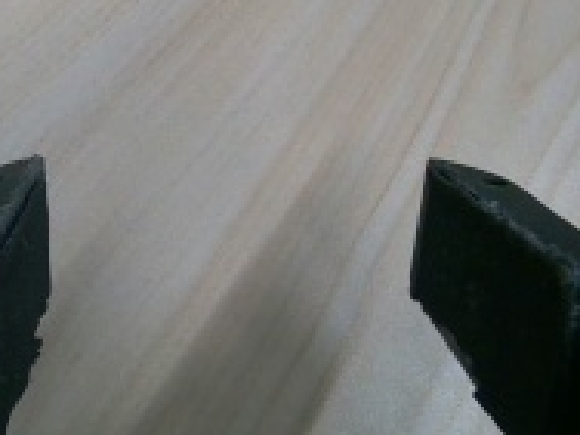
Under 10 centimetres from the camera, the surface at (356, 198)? no
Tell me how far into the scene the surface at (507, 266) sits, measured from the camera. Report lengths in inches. 3.2 inches.
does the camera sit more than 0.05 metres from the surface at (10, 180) yes
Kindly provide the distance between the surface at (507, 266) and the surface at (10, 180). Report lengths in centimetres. The distance is about 6.0 centimetres.
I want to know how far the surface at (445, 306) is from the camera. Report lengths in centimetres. It's about 9.5 centimetres away.
